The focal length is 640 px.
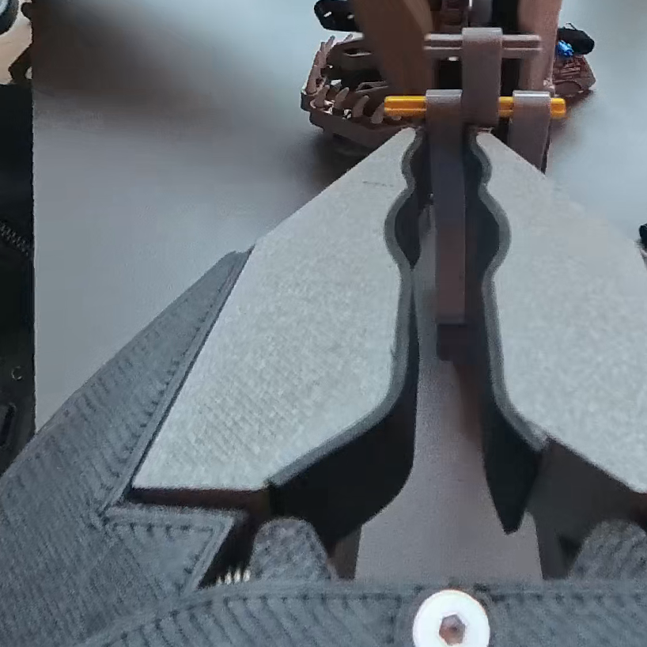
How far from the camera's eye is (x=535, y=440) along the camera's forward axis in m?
0.069

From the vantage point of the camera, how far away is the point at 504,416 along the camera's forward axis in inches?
2.86

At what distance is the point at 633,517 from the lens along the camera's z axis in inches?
2.48

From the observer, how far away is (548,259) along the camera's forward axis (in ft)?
0.294

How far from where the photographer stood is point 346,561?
0.172m

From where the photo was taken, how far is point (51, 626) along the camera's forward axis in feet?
0.214

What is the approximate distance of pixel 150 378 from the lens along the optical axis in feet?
0.275

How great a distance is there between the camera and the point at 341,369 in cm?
8.1
